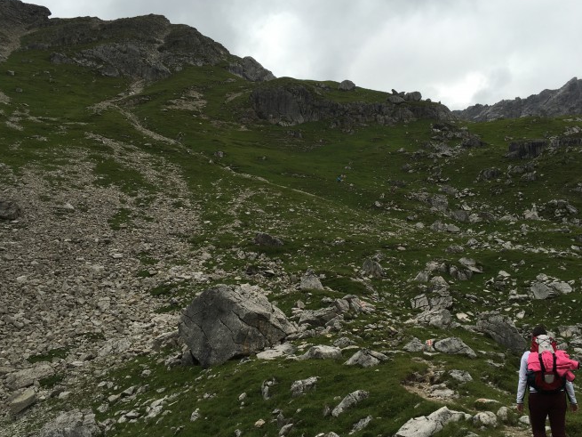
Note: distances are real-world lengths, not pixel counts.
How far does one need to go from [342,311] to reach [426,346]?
7097mm

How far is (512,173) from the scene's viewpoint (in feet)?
258

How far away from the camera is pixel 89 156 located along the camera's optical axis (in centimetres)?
8031

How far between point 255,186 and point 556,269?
49.3 metres

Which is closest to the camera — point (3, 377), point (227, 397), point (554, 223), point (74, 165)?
point (227, 397)

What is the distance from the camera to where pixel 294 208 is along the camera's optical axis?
209ft

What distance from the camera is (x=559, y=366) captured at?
10.7m

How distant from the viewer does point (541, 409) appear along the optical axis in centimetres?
1087

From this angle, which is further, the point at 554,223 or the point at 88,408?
the point at 554,223

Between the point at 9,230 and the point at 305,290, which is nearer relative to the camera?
the point at 305,290

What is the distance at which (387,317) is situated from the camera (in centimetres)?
2873

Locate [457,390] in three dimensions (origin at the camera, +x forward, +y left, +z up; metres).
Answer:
(16.46, -6.61, -6.83)

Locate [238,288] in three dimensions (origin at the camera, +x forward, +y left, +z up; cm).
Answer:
(2666, 327, -442)

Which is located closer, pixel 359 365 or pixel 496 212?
pixel 359 365

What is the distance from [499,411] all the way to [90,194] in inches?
2318

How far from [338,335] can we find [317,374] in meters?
5.56

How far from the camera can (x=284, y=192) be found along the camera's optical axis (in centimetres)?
7166

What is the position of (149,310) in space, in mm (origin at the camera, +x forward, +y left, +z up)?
(32600, 10754, -7008)

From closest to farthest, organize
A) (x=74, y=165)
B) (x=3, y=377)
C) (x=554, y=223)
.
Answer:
(x=3, y=377) → (x=554, y=223) → (x=74, y=165)

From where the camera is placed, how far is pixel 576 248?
4449cm

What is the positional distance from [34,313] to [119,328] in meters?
6.08

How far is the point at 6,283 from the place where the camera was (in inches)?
1324

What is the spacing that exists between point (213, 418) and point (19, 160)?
226 ft
